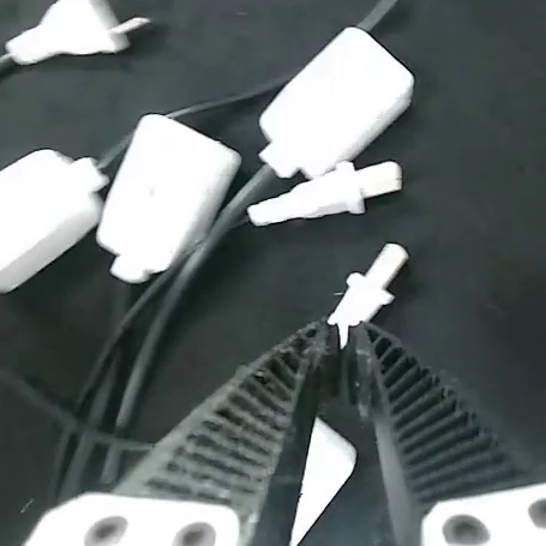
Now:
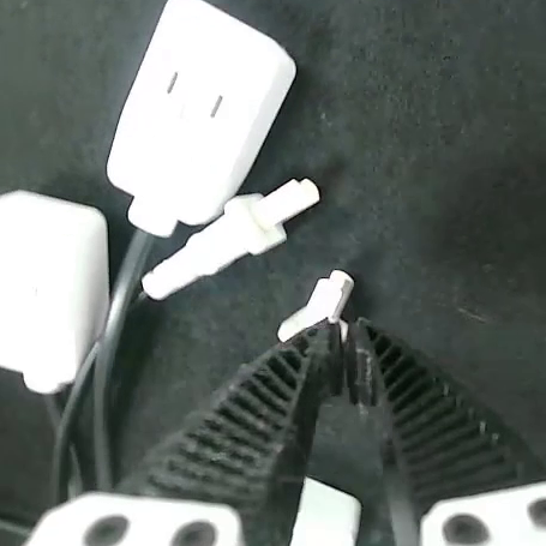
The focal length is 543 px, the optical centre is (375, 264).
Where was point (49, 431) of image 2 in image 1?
[107, 328]
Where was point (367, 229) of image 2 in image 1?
[429, 225]
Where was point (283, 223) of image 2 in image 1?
[365, 199]
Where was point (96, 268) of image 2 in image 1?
[221, 190]
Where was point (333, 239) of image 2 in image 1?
[401, 225]
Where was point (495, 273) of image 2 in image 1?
[517, 282]
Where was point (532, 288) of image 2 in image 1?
[543, 302]
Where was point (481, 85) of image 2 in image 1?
[535, 147]
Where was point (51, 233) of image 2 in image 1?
[205, 150]
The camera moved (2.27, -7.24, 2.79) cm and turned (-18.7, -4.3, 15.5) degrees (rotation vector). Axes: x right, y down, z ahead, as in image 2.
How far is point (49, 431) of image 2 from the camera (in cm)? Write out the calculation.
Match in image 1: (107, 328)
Lens distortion: small
Without the rotation = (107, 328) rotated by (18.7, 4.3, -15.5) degrees = (159, 214)
Parallax in y = 214 - 431 = -217 px
Pixels from centre = 214 - 264 = -50 px
Depth = (focal length * move down - pixels from centre * move ahead) / parallax = (543 * (-7.24) - (-50) * 2.79) / (-217) = (-3931.32 - (-139.5)) / (-217) = -3791.82 / (-217) = 17.5 cm
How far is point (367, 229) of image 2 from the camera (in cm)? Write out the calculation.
Match in image 1: (429, 225)
Lens distortion: small
Without the rotation = (429, 225) rotated by (18.7, 4.3, -15.5) degrees = (438, 16)
Parallax in y = 16 - 229 = -213 px
Pixels from centre = 16 - 264 = -248 px
Depth = (focal length * move down - pixels from centre * move ahead) / parallax = (543 * (-7.24) - (-248) * 2.79) / (-213) = (-3931.32 - (-691.92)) / (-213) = -3239.4 / (-213) = 15.2 cm
